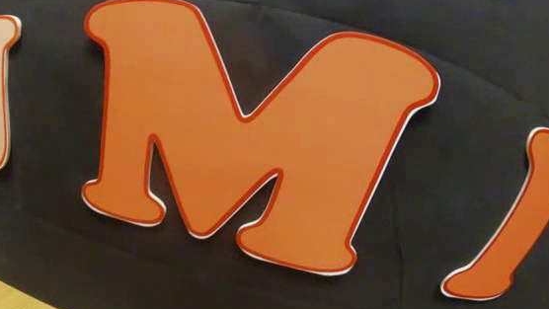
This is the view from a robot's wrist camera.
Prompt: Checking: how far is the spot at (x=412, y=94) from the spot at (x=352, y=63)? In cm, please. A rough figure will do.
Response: 6

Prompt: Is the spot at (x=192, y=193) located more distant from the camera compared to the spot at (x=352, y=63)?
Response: Yep

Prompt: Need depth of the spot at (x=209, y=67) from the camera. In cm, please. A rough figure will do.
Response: 28

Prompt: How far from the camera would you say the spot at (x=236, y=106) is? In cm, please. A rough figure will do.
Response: 28

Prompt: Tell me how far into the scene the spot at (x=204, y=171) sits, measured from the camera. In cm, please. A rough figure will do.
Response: 30

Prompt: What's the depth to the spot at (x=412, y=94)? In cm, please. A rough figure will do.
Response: 27

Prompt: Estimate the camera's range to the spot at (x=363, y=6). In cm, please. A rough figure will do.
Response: 26

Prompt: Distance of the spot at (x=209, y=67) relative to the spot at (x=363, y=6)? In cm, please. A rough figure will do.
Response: 16

